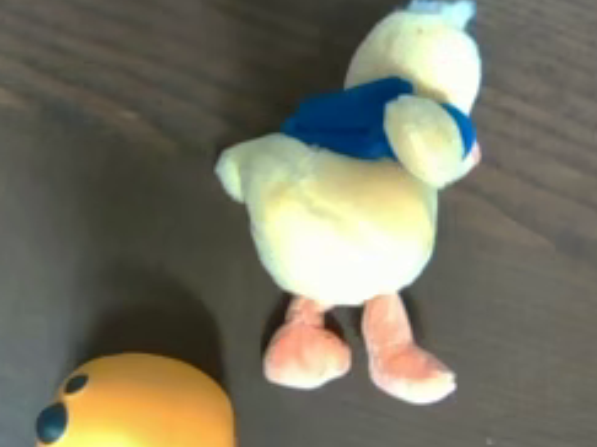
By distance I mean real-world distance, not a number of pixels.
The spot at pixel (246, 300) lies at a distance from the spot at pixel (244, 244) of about 23 millimeters.
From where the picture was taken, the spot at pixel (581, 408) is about 339 millimeters away.
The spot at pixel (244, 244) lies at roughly 321 millimeters from the camera.
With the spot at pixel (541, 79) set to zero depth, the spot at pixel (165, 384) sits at -117 millimeters.
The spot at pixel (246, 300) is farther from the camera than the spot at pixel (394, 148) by 53 millimeters.
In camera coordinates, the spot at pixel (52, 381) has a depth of 292 millimeters.
